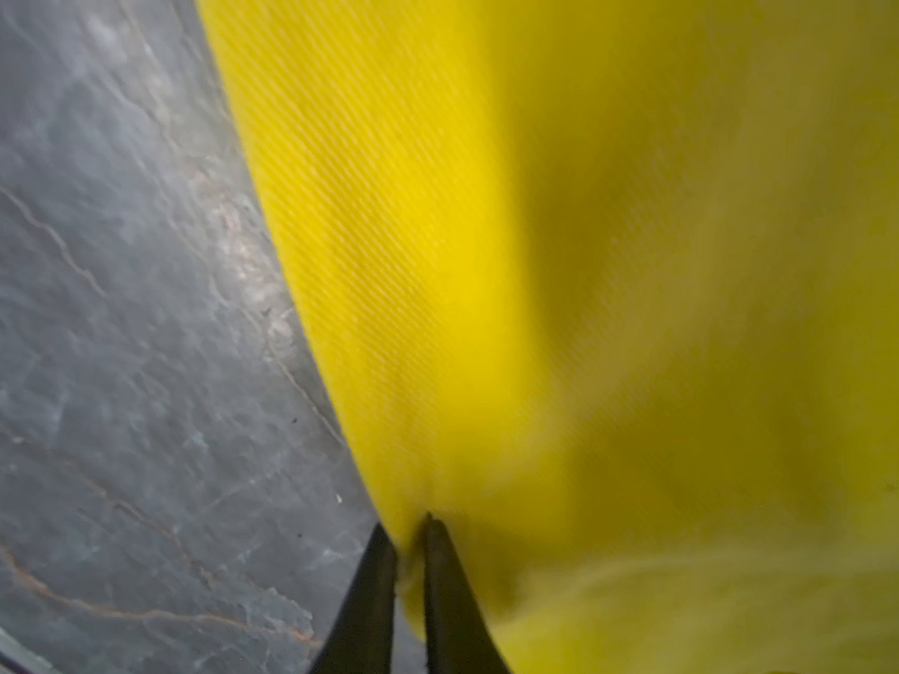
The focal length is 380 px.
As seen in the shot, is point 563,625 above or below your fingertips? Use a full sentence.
Point 563,625 appears below the fingertips in the shot.
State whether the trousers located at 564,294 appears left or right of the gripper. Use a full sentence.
Compared with the jaws, the trousers located at 564,294 is off to the right.
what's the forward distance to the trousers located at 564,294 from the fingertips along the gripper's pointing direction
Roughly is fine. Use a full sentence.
Looking down the gripper's axis, the fingertips are behind the trousers located at 564,294 by 0.01 metres.
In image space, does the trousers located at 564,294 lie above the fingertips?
Yes.
